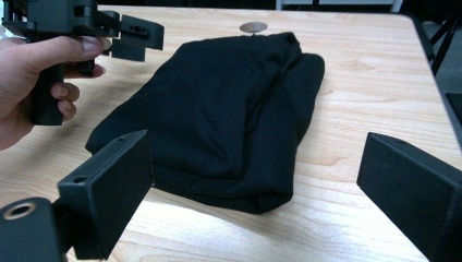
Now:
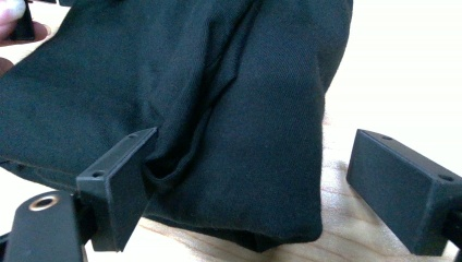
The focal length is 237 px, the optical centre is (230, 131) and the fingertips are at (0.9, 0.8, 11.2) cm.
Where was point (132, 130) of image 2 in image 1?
[202, 149]
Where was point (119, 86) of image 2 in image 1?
[185, 124]
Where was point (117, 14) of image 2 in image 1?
[183, 84]
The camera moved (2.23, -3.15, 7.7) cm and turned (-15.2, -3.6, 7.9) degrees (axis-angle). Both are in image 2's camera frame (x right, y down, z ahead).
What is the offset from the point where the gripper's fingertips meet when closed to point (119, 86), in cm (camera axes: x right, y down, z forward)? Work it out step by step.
Same point in image 1: (185, 124)
Lens distortion: small
Without the rotation = (185, 124) rotated by (15.2, 3.6, -7.9) degrees = (194, 65)
Parallax in x = 194 - 119 = 75 px
Pixels from centre = 194 - 230 = -36 px
Depth = (focal length × move right - pixels from centre × move ahead) / parallax = (237 × 2.23 - (-36) × 7.7) / 75 = (528.51 - (-277.2)) / 75 = 805.71 / 75 = 10.7 cm
Right of the camera = (x - centre x) × depth / focal length = (119 - 230) × 10.7 / 237 = -5.0 cm
Down from the camera = (y - centre y) × depth / focal length = (86 - 131) × 10.7 / 237 = -2.0 cm
From the fingertips = (right, down, depth) - fingertips = (-5.0, -2.0, 10.7) - (0.9, 0.8, 11.2) = (-5.9, -2.8, -0.5) cm
Would the fingertips close on that exact spot? no
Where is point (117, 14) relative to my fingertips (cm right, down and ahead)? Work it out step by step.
Same point in image 1: (183, 84)
Lens distortion: small
Without the rotation = (183, 84) rotated by (15.2, 3.6, -7.9) degrees = (184, 21)
Parallax in x = 184 - 117 = 67 px
Pixels from centre = 184 - 230 = -46 px
Depth = (focal length × move right - pixels from centre × move ahead) / parallax = (237 × 2.23 - (-46) × 7.7) / 67 = (528.51 - (-354.2)) / 67 = 882.71 / 67 = 13.2 cm
Right of the camera = (x - centre x) × depth / focal length = (117 - 230) × 13.2 / 237 = -6.3 cm
Down from the camera = (y - centre y) × depth / focal length = (14 - 131) × 13.2 / 237 = -6.5 cm
From the fingertips = (right, down, depth) - fingertips = (-6.3, -6.5, 13.2) - (0.9, 0.8, 11.2) = (-7.2, -7.3, 2.0) cm
Would the fingertips close on that exact spot? no
